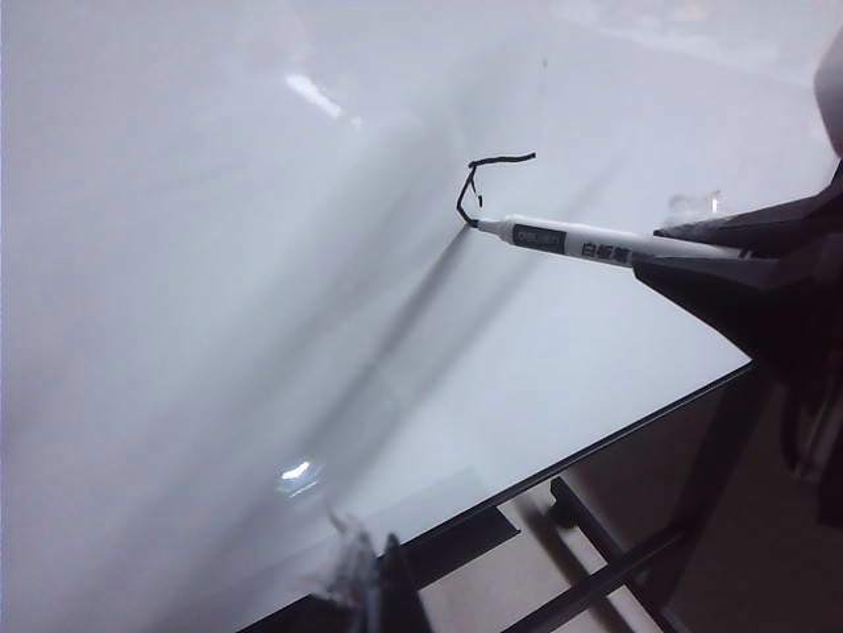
1. gripper has to go right for the whiteboard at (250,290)? (yes/no)
no
2. How much approach distance remains between the fingertips and the whiteboard?
18 cm
